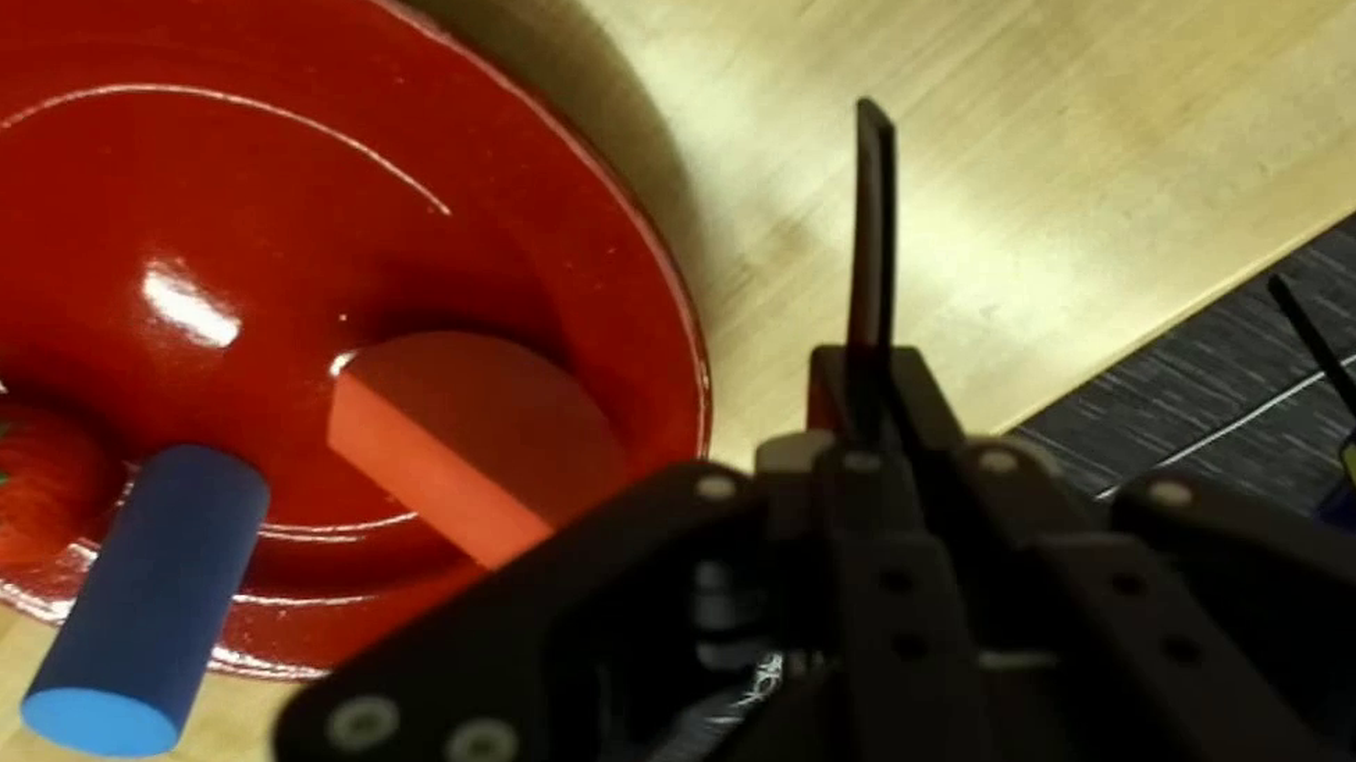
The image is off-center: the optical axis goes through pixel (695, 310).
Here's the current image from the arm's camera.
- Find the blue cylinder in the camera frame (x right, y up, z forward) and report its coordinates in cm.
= (-14.3, -7.5, 27.5)
